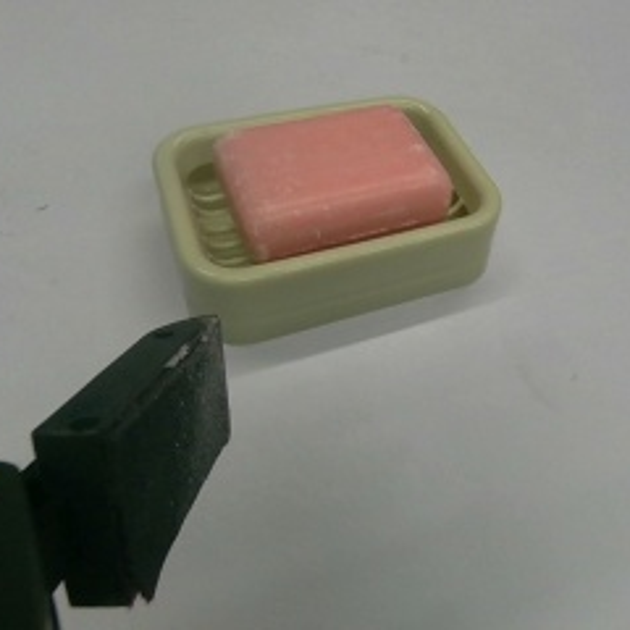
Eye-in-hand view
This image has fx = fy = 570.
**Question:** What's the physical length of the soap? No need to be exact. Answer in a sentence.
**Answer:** The longest measurement of the soap is around 7 cm.

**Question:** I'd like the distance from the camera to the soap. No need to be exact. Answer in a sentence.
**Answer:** The range from the camera to the soap is 20 cm.

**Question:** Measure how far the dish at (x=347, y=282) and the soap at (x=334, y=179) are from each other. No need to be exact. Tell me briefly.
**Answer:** Straight-line distance, the dish to the soap: 4 cm.

